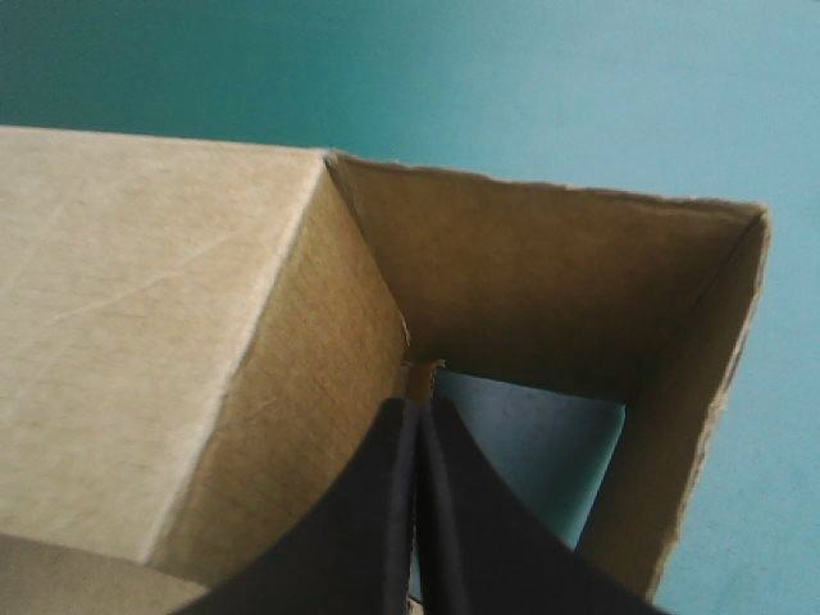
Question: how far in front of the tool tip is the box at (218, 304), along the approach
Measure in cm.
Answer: 2.8 centimetres.

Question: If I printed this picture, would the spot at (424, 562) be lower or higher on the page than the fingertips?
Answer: Lower.

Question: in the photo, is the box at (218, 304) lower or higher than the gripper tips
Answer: Higher.

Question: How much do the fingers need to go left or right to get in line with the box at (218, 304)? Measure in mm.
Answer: Left by 44 millimetres.

